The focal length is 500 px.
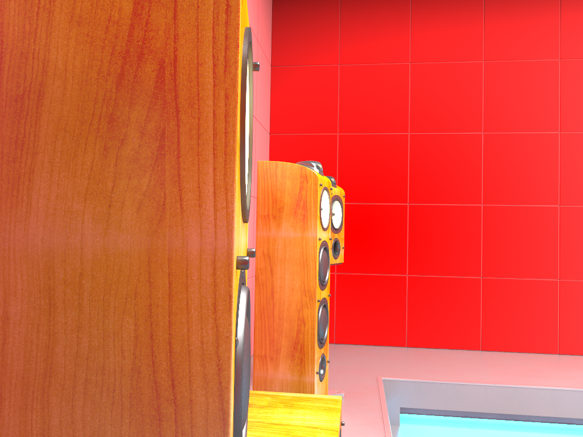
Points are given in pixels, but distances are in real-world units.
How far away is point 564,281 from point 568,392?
992 millimetres

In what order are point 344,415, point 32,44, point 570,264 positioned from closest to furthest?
1. point 32,44
2. point 344,415
3. point 570,264

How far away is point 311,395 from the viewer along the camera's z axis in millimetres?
1321

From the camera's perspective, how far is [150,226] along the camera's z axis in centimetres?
33

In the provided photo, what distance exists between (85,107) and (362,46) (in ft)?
11.6

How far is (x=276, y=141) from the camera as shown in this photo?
12.1 ft

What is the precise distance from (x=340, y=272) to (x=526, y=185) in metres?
1.41

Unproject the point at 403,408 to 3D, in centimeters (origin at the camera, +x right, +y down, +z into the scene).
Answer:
(65, 110, 292)

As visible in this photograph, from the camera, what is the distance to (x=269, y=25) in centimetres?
362

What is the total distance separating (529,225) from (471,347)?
922 mm

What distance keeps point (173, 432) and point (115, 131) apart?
20 centimetres

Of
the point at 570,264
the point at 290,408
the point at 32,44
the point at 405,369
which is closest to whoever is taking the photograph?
the point at 32,44

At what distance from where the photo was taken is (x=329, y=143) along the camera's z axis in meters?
3.63

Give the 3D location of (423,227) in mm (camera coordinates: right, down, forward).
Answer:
(921, 66, 3526)

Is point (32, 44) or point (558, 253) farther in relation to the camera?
point (558, 253)

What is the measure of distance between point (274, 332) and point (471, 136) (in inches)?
93.0

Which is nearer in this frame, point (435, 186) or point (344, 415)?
point (344, 415)

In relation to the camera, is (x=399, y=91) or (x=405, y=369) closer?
(x=405, y=369)

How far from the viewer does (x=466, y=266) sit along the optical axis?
3.48m

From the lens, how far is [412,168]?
3.55m

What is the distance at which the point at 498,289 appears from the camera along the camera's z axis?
3.45m

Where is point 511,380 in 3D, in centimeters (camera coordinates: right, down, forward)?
(120, 88, 275)

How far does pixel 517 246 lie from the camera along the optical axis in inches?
135
